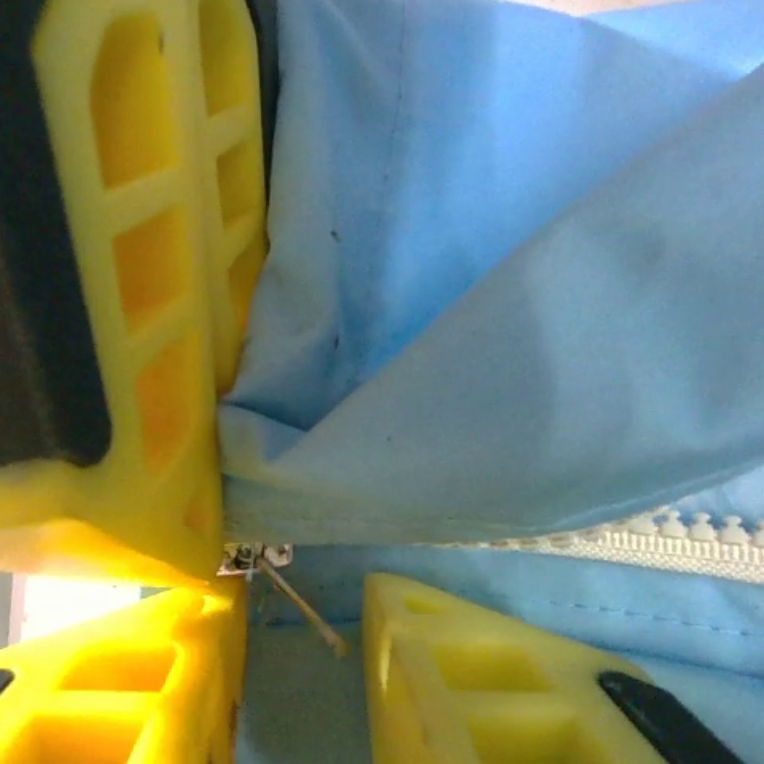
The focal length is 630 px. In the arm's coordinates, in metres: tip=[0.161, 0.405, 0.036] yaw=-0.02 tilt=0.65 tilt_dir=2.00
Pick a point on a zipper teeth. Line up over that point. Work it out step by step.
Zipper teeth: at (651, 540)
Where the gripper would land: (305, 605)
Gap right in the image ≈ 0.048 m
Gap up in the image ≈ 0.011 m
Image right, in the arm's axes = (cos(yaw), sin(yaw)) = (cos(-0.02), sin(-0.02)) = (1.000, -0.020)
Image up, in the arm's axes = (-sin(yaw), cos(yaw)) = (0.020, 1.000)
Move = gap right × image right + gap up × image up = 0.048 × (1.000, -0.020) + 0.011 × (0.020, 1.000) = (0.048, 0.010) m
New position = tip + move = (0.161, 0.405) + (0.048, 0.010) = (0.209, 0.415) m
Distance to move = √(0.048² + 0.010²) = 0.049 m
Lined up already (within 0.02 m)? 0.049 ≥ 0.02, so no
